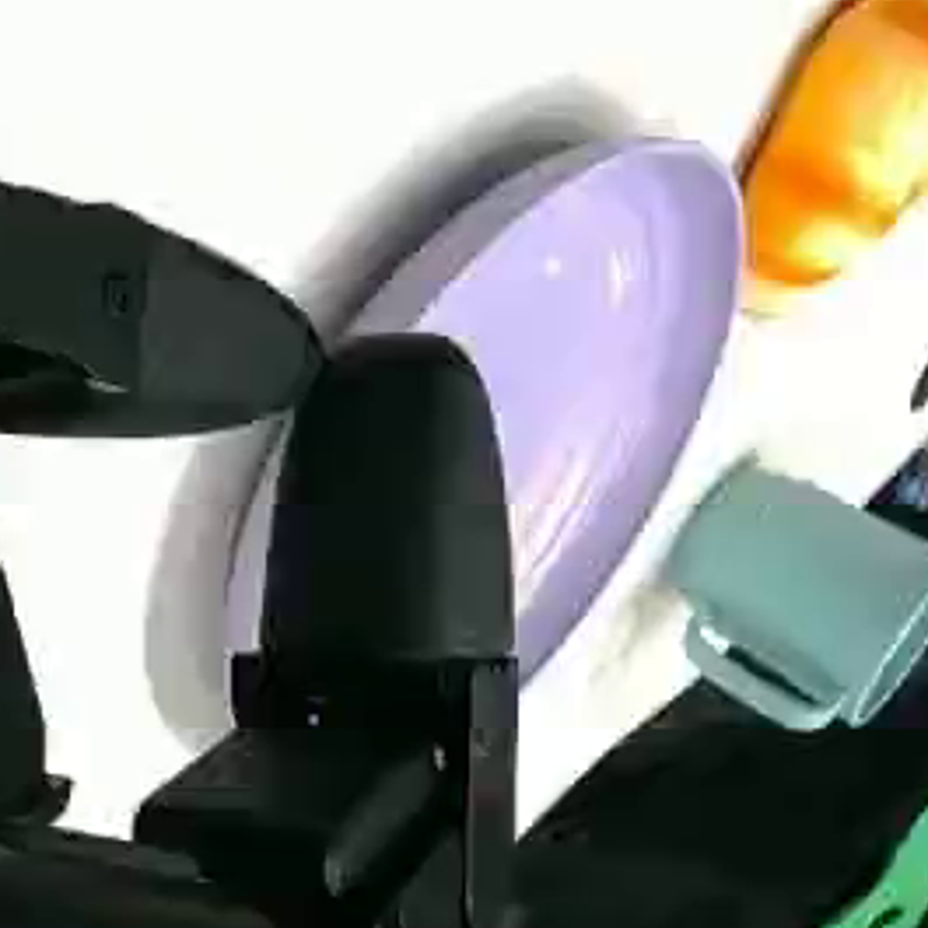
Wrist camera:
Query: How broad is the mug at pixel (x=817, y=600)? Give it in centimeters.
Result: Roughly 10.9 cm.
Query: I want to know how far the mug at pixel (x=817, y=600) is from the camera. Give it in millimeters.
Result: Roughly 530 mm.
